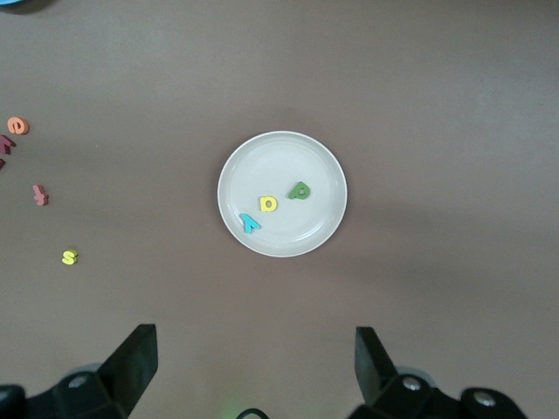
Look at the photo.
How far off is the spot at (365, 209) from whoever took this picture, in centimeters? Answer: 54.6 centimeters
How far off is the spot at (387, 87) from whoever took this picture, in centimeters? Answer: 49.8 centimeters
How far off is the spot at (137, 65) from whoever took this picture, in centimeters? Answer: 49.9 centimeters
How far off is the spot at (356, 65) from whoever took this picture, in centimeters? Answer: 49.1 centimeters
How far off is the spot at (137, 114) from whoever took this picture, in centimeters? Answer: 51.8 centimeters
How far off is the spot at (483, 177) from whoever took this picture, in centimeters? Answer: 52.7 centimeters
